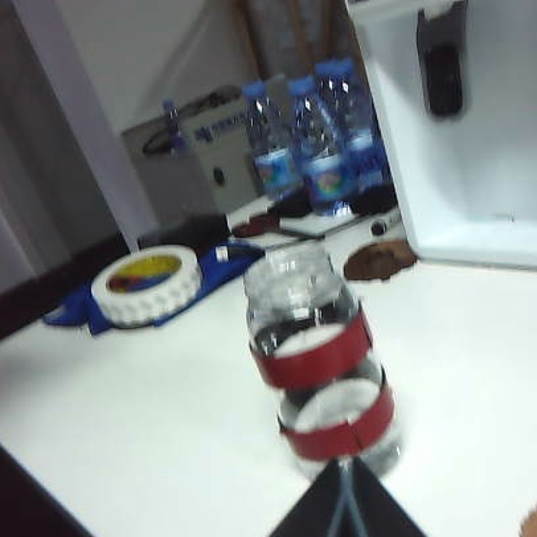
camera frame: the location of the bottle near column 322, row 158 relative to the tape roll near column 155, row 281, as left/right, up/down, forward/back distances? Report lengths in cm. Use signs: + is right and up and forward. [18.3, 16.0, 8.9]
Does the bottle have a width larger than 5 centimeters? Write 1 for yes and 0 for no. 1
Versus the bottle, is the blue cloth near column 78, row 310 further right or further left in the image? left
From what you can see on screen, is the blue cloth near column 78, row 310 up or down from the bottle? down
